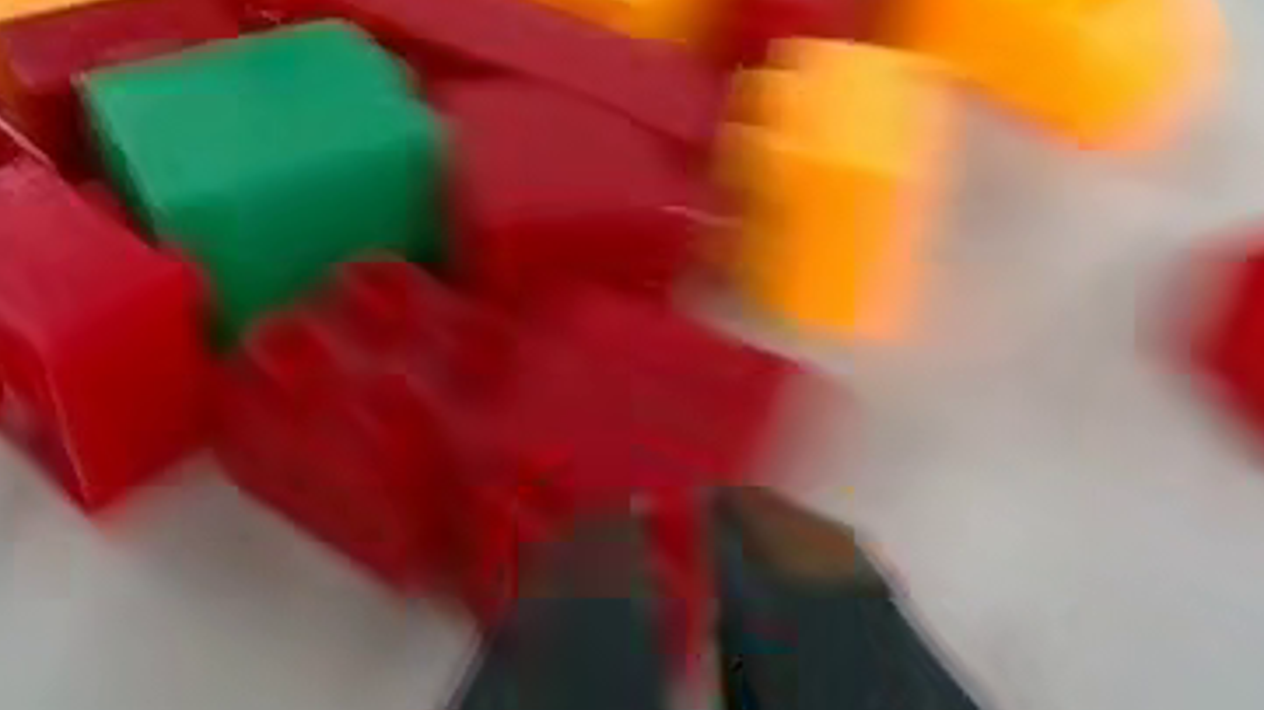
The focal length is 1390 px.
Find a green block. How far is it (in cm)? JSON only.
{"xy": [274, 159], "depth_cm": 16.7}
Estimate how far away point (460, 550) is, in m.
0.156
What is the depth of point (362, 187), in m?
0.171
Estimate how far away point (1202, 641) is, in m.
0.160
